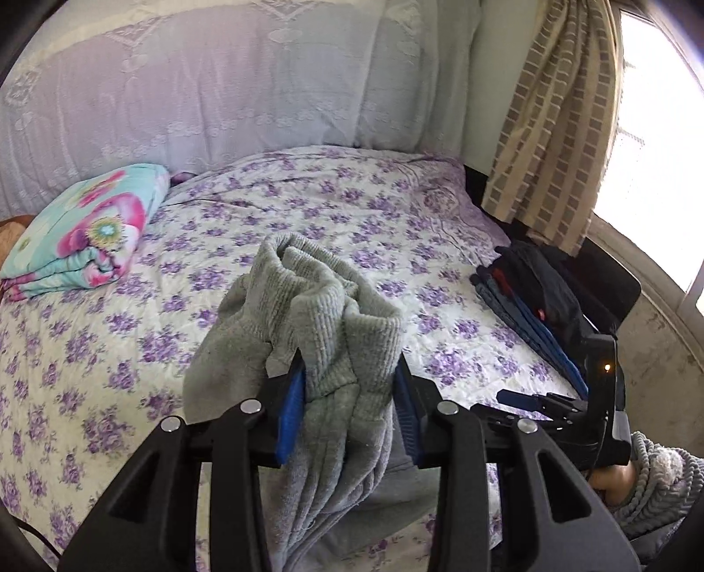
**please estimate depth for the spot at pixel column 127, row 371
Report lengths in metres. Round it. Tell me briefly.**
The distance from the camera to the spot at pixel column 127, row 371 is 0.26 m.

**please estimate depth for the spot at pixel column 303, row 71
Report lengths in metres. Round it. Tell me briefly.**
The distance from the camera to the spot at pixel column 303, row 71 is 0.57 m.

**please estimate depth for the spot at pixel column 469, row 448
Report lengths in metres. Round it. Tell me briefly.**
The distance from the camera to the spot at pixel column 469, row 448 is 0.06 m.

**please estimate depth for the spot at pixel column 410, row 93
Report lengths in metres. Round it. Tell me briefly.**
The distance from the camera to the spot at pixel column 410, row 93 is 0.70 m.

